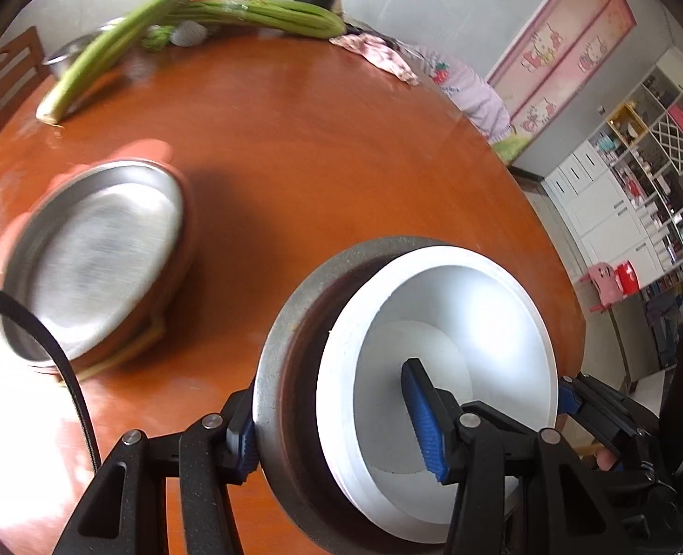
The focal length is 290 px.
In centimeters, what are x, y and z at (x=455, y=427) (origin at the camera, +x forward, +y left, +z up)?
(7.3, -3.5, -4.5)

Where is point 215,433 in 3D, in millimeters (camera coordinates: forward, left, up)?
(69, 37, -45)

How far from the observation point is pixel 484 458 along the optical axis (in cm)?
5.8

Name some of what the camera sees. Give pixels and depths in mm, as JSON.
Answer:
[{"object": "grey metal bowl", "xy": [273, 362], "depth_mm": 87}, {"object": "steel plate", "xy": [100, 255], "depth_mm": 121}, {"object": "orange worktop", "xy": [324, 152], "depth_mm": 253}, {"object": "white bowl", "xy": [487, 301], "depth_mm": 113}]

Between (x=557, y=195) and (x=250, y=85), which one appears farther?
(x=557, y=195)

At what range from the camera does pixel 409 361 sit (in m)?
0.111

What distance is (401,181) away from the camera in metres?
0.269

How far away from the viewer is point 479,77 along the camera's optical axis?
0.909 meters

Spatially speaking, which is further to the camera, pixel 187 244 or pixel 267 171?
pixel 267 171

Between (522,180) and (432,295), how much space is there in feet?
9.642

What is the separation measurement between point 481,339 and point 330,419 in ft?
0.294

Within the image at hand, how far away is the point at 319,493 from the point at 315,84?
0.417 metres

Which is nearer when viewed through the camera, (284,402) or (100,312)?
(284,402)

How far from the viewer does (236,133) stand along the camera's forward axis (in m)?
0.231

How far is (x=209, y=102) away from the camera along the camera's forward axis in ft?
0.807

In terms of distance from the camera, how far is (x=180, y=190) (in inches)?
5.23

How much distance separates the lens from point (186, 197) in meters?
0.136

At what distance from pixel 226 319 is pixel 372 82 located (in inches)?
16.83
